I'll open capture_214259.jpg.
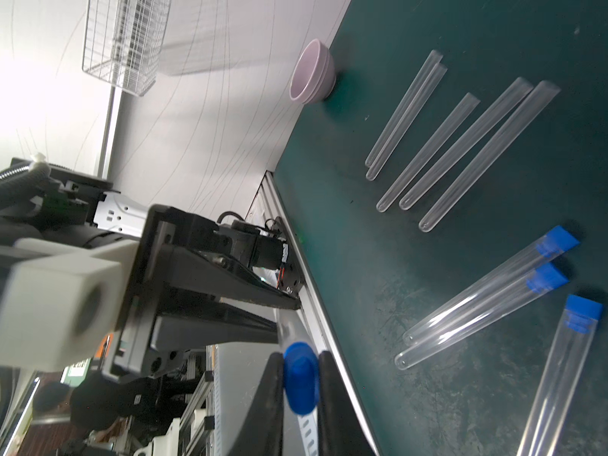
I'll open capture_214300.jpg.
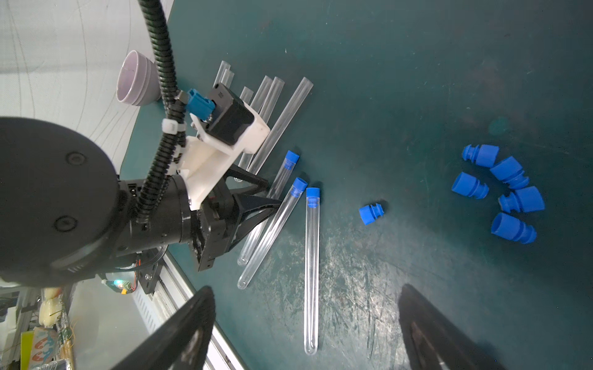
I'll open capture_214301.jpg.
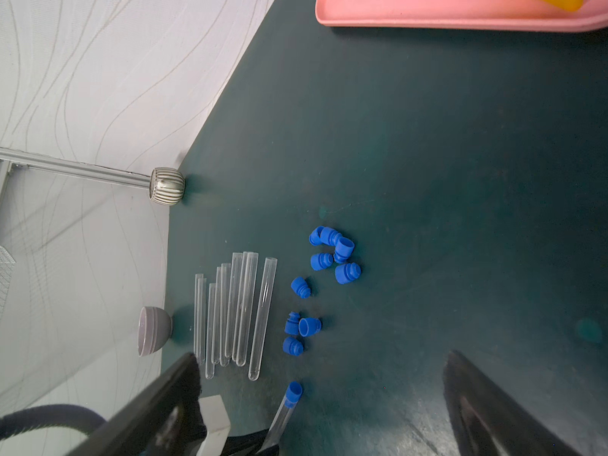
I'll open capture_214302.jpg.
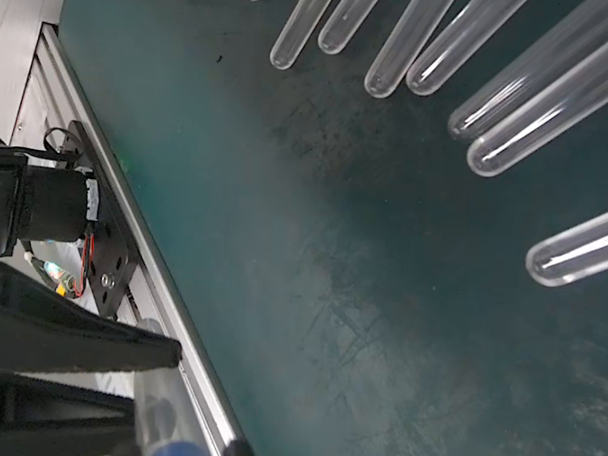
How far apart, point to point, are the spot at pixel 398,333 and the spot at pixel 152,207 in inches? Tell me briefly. 8.7 inches
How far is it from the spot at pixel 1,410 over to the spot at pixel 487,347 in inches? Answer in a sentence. It's about 6.6 inches.
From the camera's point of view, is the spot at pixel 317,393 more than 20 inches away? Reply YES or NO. NO
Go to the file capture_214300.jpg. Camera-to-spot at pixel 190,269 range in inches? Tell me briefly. About 14.0 inches.
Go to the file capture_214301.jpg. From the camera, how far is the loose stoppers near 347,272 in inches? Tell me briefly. 9.1 inches.
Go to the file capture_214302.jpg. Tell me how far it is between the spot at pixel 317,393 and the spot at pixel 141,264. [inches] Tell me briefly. Looks like 7.0 inches.
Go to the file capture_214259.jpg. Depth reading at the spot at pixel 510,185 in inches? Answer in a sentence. That's 9.0 inches.
